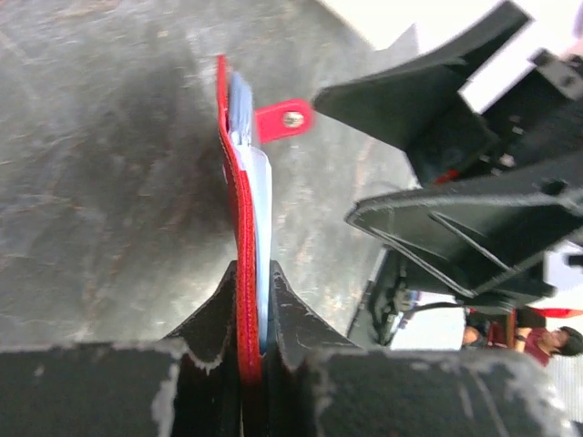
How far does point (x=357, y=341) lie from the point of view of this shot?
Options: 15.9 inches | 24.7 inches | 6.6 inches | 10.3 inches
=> 15.9 inches
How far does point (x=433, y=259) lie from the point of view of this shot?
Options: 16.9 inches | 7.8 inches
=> 7.8 inches
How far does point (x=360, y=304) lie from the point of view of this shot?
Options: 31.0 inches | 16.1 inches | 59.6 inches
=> 16.1 inches
